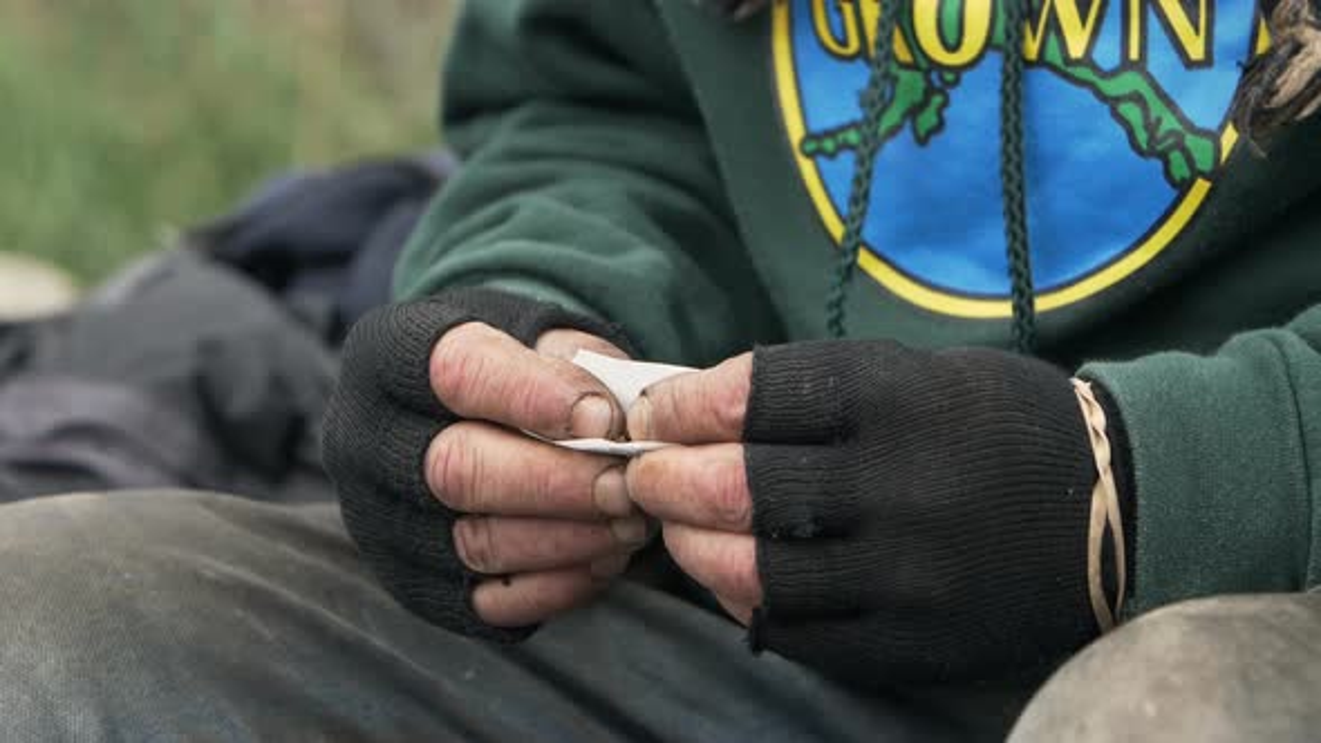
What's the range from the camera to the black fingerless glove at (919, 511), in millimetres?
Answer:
I'd say 605 millimetres.
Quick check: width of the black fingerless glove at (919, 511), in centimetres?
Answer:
Something like 9 centimetres.
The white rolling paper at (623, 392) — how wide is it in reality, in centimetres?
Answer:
Just about 3 centimetres.
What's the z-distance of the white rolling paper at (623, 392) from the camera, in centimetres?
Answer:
65 centimetres.
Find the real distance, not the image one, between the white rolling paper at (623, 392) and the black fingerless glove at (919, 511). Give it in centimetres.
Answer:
approx 9 centimetres
